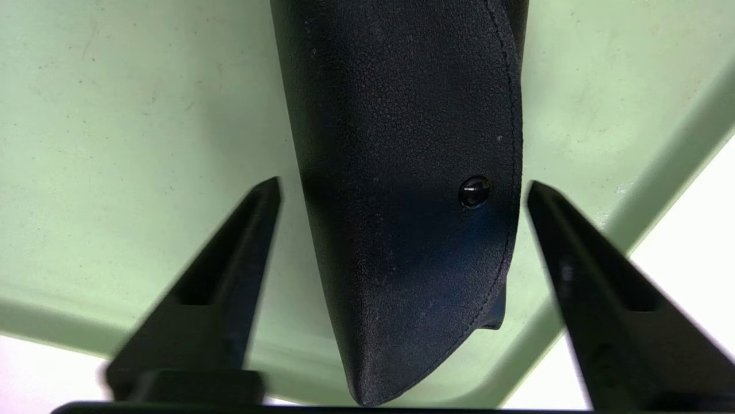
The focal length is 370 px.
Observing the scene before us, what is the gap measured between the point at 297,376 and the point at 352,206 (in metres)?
0.12

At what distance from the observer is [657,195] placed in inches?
5.63

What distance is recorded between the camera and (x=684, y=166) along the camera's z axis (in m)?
0.14

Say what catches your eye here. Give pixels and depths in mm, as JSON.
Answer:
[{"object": "case", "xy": [402, 115], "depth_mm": 94}]

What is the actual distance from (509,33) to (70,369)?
24.4 cm

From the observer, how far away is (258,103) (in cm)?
12.7

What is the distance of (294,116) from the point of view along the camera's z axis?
0.339 feet

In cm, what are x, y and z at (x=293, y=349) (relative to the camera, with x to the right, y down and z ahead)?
(-3.7, 6.8, 18.1)

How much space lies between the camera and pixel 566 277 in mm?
91

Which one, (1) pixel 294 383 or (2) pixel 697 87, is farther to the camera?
(1) pixel 294 383

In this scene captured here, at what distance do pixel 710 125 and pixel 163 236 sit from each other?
0.21m

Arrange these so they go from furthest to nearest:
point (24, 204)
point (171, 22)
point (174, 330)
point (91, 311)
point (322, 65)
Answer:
1. point (91, 311)
2. point (24, 204)
3. point (171, 22)
4. point (322, 65)
5. point (174, 330)

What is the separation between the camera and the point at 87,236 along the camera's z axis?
151 mm

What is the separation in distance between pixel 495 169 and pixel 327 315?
4.10 inches

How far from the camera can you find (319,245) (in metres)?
0.12

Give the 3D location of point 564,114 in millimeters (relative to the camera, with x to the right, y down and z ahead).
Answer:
(68, -33, 130)

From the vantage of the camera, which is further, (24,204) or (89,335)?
(89,335)

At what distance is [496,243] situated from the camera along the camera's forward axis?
0.389 feet
